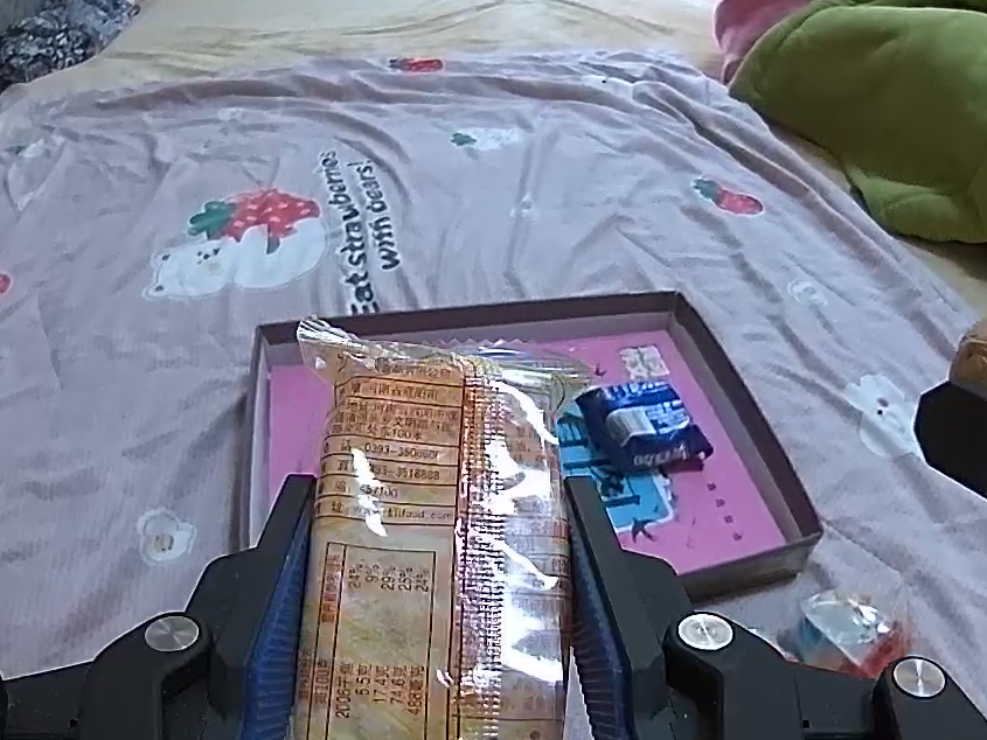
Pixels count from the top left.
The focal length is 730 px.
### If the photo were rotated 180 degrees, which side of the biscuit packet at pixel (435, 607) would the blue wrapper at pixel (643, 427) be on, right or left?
left

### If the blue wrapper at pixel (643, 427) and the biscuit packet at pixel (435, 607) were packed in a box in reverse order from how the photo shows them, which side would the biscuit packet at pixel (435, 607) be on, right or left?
right

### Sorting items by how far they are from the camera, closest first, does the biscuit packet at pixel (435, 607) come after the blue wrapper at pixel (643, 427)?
no

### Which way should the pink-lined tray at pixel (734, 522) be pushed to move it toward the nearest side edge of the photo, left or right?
right

